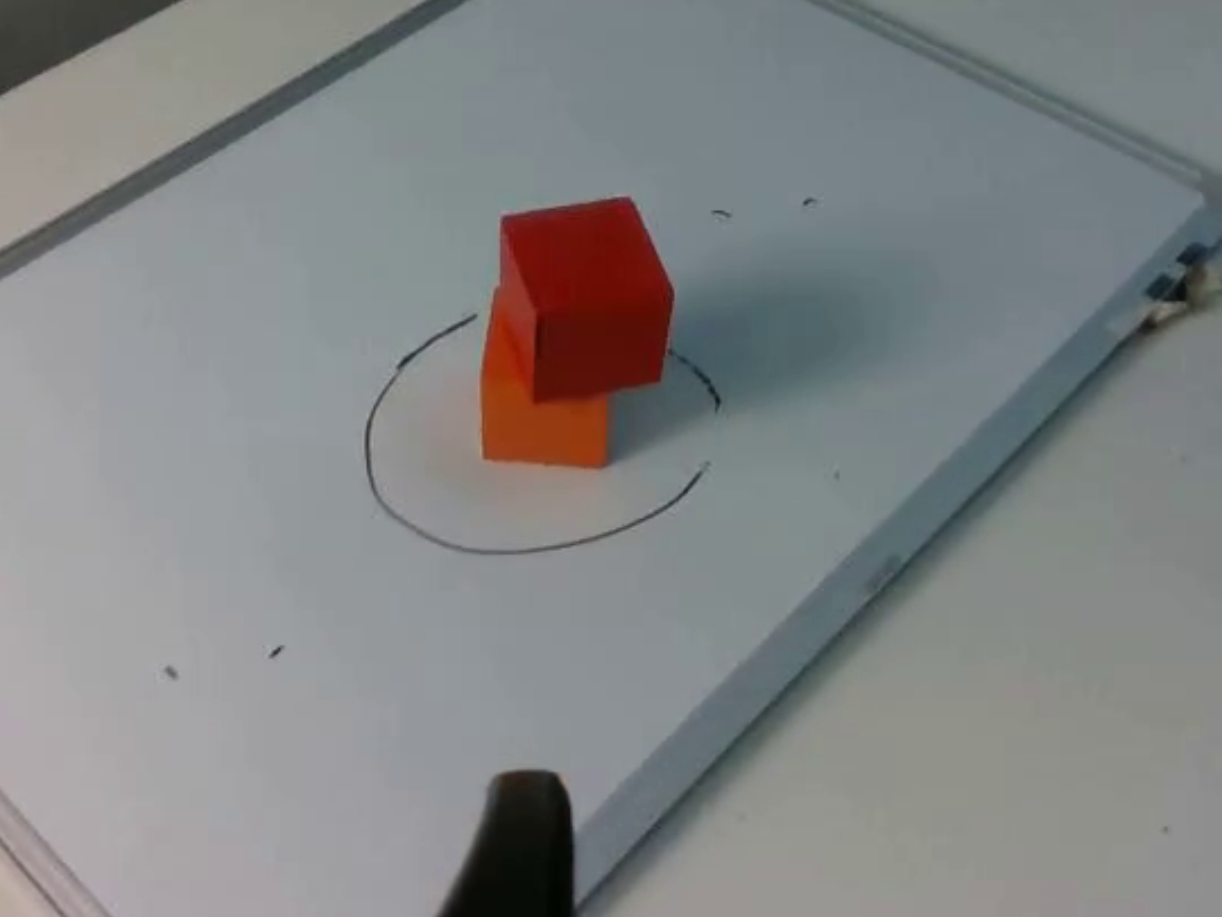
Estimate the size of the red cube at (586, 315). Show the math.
True span ≈ 6.7 cm
Opposite edges: (569, 207), (599, 393)
Span in the image = √((599 − 569)² + (393 − 207)²) = 188 px
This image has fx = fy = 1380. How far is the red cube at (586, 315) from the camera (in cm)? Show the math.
Distance = focal length × true span ÷ span in the image = 1380 × 6.7 ÷ 188 = 49.2 cm
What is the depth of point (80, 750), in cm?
48.1
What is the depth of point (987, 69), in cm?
71.6
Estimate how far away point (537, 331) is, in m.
0.471
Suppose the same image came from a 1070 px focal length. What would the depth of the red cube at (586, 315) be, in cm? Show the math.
Distance = focal length × true span ÷ span in the image = 1070 × 6.7 ÷ 188 = 38.1 cm
